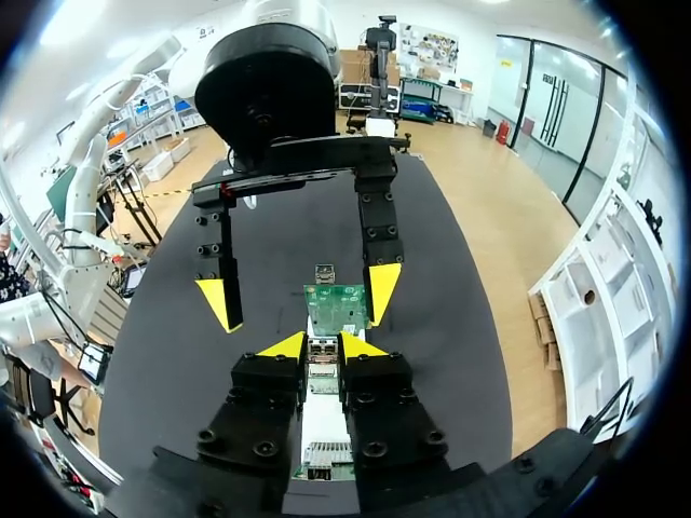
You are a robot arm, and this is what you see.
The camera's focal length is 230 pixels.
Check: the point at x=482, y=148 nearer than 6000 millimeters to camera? Yes
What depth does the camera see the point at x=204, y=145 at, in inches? I'd say 114.5 inches.
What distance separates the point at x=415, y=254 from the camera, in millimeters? 390 millimeters from the camera.
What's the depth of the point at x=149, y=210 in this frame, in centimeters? Roughly 188.5 centimeters.
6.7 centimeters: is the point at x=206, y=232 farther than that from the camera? Yes
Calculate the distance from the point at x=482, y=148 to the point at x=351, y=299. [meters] Looks like 3.524 meters.
